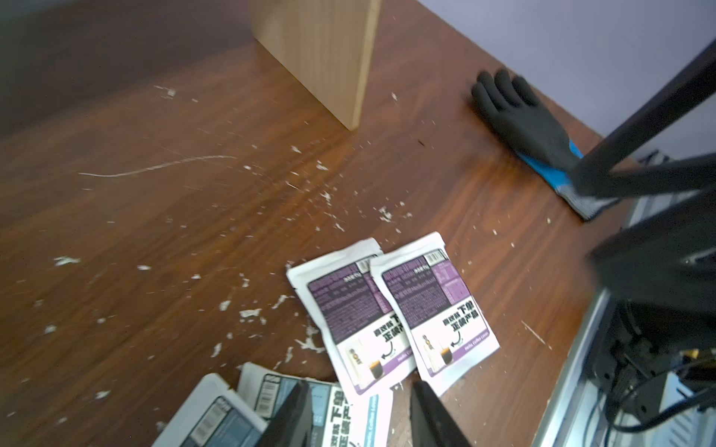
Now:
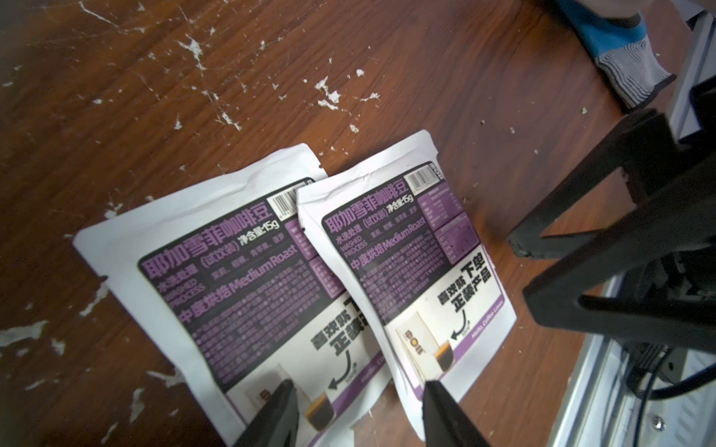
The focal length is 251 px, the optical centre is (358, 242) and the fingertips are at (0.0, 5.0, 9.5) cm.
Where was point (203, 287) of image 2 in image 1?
[330, 297]
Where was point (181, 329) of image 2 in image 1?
[321, 314]
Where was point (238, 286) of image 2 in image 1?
[343, 299]
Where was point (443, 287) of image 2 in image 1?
[445, 316]
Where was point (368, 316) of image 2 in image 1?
[404, 325]
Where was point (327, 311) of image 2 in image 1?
[382, 319]
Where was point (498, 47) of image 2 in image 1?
[484, 186]
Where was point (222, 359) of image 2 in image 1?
[336, 329]
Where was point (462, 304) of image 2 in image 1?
[458, 328]
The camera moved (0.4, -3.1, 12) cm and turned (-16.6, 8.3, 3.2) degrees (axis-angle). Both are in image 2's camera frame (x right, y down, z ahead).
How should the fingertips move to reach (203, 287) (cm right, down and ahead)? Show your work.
In image 1: (330, 297)
Lens distortion: small
Corrected for the turn = (330, 297) rotated by (16.6, -8.3, -3.2) degrees = (294, 226)
Shift in x = 294 - 203 = 91 px
Pixels from centre = 294 - 358 = -64 px
Depth = (focal length * move right - pixels from centre * move ahead) / shift = (251 * 0.4 - (-64) * 12) / 91 = (100.4 - (-768)) / 91 = 868.4 / 91 = 9.5 cm
Right of the camera = (x - centre x) * depth / focal length = (203 - 358) * 9.5 / 251 = -5.9 cm
Down from the camera = (y - centre y) * depth / focal length = (287 - 242) * 9.5 / 251 = 1.7 cm
Offset = (right, down, depth) - fingertips = (-5.9, 1.7, 9.5) - (0.0, 5.0, 9.5) = (-5.9, -3.3, 0.0) cm
Between the fingers? no
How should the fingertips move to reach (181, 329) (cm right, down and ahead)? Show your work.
In image 1: (321, 314)
Lens distortion: small
Corrected for the turn = (321, 314) rotated by (16.6, -8.3, -3.2) degrees = (287, 243)
Shift in x = 287 - 181 = 106 px
Pixels from centre = 287 - 358 = -71 px
Depth = (focal length * move right - pixels from centre * move ahead) / shift = (251 * 0.4 - (-71) * 12) / 106 = (100.4 - (-852)) / 106 = 952.4 / 106 = 9.0 cm
Right of the camera ≈ -6.3 cm
Down from the camera ≈ 2.9 cm
Offset = (right, down, depth) - fingertips = (-6.3, 2.9, 9.0) - (0.0, 5.0, 9.5) = (-6.3, -2.1, -0.5) cm
Between the fingers? no
